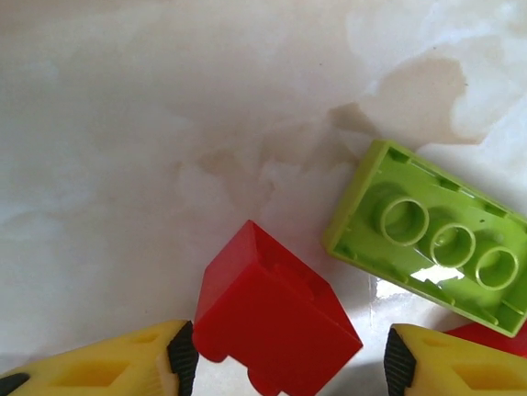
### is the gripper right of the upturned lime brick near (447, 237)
No

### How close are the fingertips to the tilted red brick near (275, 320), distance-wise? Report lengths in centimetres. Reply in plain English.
Measured at the fingertips, my distance to the tilted red brick near (275, 320) is 2.0 cm.

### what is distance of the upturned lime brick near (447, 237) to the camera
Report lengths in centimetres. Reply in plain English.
The camera sees the upturned lime brick near (447, 237) at a depth of 10.4 cm.

